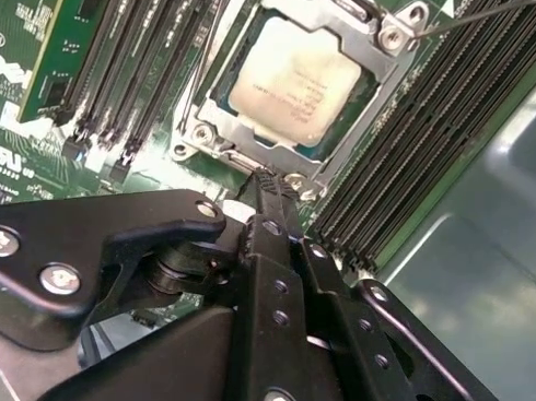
What would you say the width of the chip at (295, 83) is? Roughly is fine. Write numbers in words.
=> forty-four millimetres
